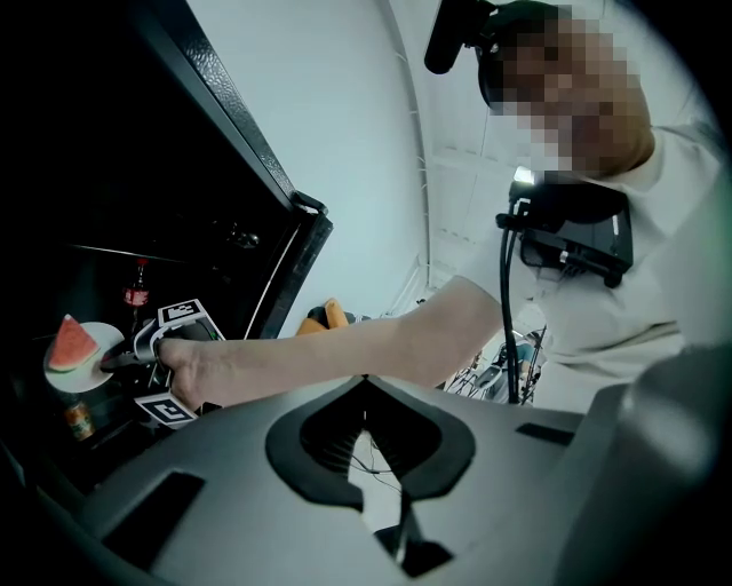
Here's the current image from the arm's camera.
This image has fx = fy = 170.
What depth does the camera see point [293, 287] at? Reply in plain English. Seen from the camera, point [293, 287] lies at a depth of 31cm.
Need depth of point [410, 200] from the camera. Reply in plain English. The range from the camera to point [410, 200] is 220cm.
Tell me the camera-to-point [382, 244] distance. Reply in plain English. From where the picture was taken, point [382, 244] is about 213cm away.
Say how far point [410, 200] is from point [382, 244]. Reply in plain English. Taking depth into account, point [410, 200] and point [382, 244] are 78cm apart.
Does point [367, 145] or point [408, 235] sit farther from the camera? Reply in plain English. Comparing how far point [367, 145] and point [408, 235] are from the camera, the farther is point [408, 235].
